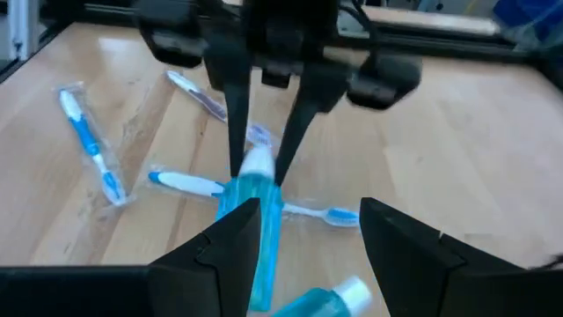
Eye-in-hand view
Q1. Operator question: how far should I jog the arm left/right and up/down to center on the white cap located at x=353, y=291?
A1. 3.5 centimeters to the right and 8.6 centimeters down

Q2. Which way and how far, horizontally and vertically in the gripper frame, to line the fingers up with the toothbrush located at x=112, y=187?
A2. 14.3 centimeters to the left and 4.1 centimeters down

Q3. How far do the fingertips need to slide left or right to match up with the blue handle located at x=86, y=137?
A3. 19.2 centimeters to the left

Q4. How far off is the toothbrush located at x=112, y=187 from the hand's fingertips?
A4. 17.9 centimeters

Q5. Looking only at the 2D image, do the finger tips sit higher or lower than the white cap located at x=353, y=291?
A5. higher

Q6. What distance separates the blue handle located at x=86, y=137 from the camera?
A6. 26.0 centimeters

